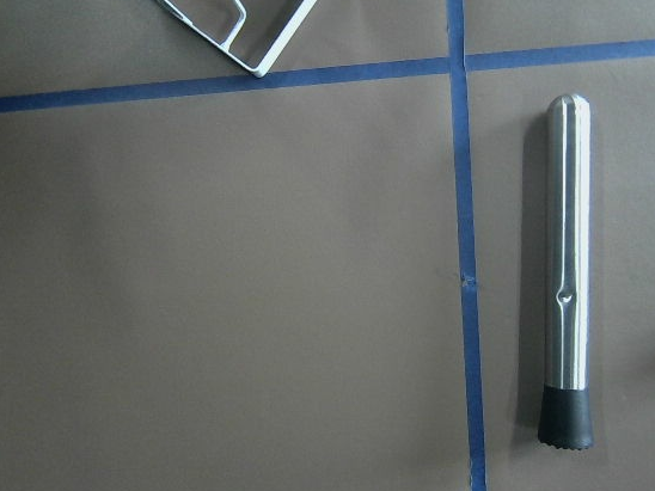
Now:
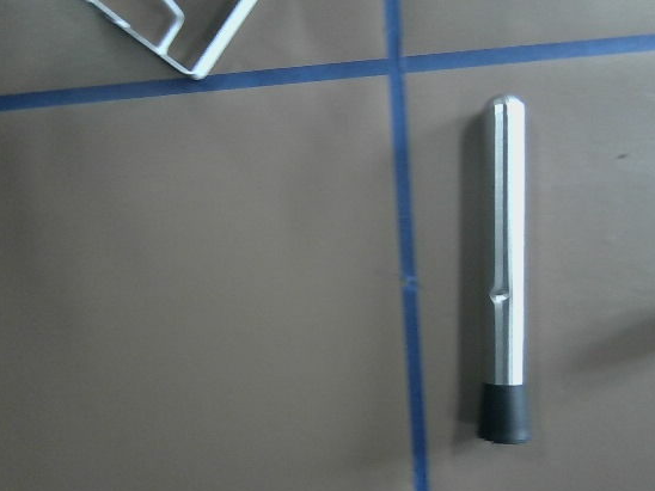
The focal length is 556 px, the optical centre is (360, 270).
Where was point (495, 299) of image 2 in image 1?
[560, 301]
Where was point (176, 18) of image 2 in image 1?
[240, 15]
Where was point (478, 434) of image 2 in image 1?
[539, 438]
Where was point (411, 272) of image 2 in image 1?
[471, 273]
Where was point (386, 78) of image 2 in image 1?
[448, 76]
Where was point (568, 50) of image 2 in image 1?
[636, 49]
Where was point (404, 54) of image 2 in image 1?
[466, 52]
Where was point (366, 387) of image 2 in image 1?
[422, 388]
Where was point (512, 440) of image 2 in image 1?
[575, 445]
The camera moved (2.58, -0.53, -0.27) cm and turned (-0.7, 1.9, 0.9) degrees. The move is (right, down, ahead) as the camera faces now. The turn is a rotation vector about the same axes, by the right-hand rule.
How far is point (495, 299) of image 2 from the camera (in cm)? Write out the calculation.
Match in image 1: (560, 301)
Lens distortion: small
Without the rotation = (560, 301) rotated by (0.7, -1.9, -0.9) degrees = (540, 291)
Disparity in x = 540 - 495 = 45 px
Pixels from centre = 540 - 360 = 180 px
Depth = (focal length * move right - pixels from centre * move ahead) / disparity = (556 * 2.58 - 180 * (-0.27)) / 45 = (1434.48 - (-48.6)) / 45 = 1483.08 / 45 = 33.0 cm
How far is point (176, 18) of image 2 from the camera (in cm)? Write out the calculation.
Match in image 1: (240, 15)
Lens distortion: small
Without the rotation = (240, 15) rotated by (0.7, -1.9, -0.9) degrees = (216, 7)
Disparity in x = 216 - 176 = 40 px
Pixels from centre = 216 - 360 = -144 px
Depth = (focal length * move right - pixels from centre * move ahead) / disparity = (556 * 2.58 - (-144) * (-0.27)) / 40 = (1434.48 - 38.88) / 40 = 1395.6 / 40 = 34.9 cm
